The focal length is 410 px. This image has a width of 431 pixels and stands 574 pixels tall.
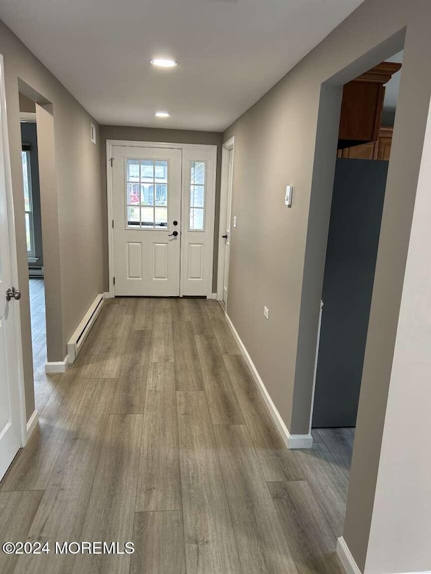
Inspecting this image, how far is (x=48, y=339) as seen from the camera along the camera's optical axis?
3354 mm

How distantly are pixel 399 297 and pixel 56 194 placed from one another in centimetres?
268

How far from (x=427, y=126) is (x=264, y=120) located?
2.21 meters

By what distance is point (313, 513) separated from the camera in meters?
2.01

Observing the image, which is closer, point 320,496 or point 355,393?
point 320,496

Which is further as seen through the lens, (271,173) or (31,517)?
(271,173)

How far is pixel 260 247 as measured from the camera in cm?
336

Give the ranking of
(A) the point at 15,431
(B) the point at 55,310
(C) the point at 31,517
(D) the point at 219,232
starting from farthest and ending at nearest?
(D) the point at 219,232
(B) the point at 55,310
(A) the point at 15,431
(C) the point at 31,517

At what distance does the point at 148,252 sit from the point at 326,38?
4061 mm

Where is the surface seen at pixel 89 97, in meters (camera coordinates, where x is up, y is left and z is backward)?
(1.69, 1.12, -3.63)

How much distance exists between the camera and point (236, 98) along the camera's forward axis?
347cm

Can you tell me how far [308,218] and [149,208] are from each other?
12.1ft

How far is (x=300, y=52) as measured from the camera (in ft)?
7.52

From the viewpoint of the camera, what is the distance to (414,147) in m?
1.32

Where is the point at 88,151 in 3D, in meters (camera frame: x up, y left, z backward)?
(1.50, 1.40, -4.52)

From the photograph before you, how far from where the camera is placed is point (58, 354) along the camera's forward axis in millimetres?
3412

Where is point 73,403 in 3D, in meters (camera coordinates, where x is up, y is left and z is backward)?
(-0.84, 1.02, -2.95)

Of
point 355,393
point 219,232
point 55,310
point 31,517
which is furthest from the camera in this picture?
point 219,232

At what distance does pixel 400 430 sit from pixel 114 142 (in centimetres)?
495

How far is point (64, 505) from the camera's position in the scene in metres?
1.99

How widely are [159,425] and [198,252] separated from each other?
3.41 meters

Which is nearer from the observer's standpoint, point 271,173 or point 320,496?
point 320,496

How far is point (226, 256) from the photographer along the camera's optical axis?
211 inches
